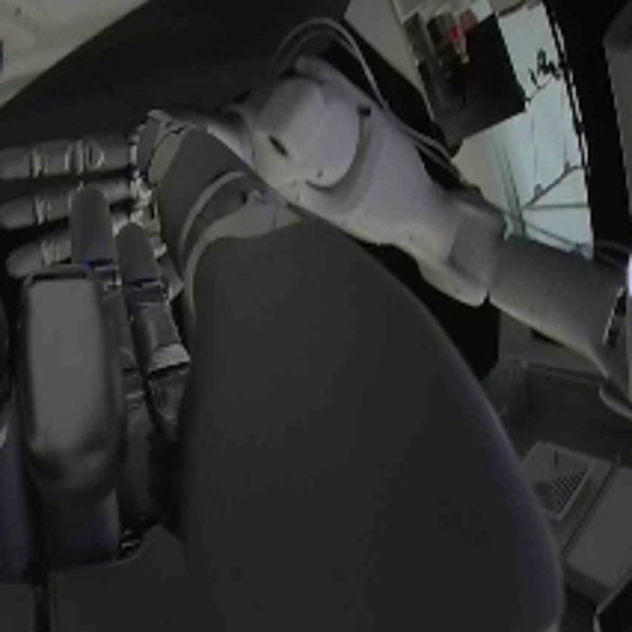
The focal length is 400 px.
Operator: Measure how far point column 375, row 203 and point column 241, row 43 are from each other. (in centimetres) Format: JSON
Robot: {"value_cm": 21.3}
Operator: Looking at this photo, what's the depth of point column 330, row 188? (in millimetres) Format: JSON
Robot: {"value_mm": 372}
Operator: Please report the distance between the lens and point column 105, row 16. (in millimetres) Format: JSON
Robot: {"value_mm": 211}
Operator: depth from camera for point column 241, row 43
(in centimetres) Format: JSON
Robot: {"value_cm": 41.0}
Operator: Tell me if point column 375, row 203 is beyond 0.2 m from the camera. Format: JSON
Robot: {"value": true}
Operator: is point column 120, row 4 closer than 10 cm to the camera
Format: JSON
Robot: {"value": false}
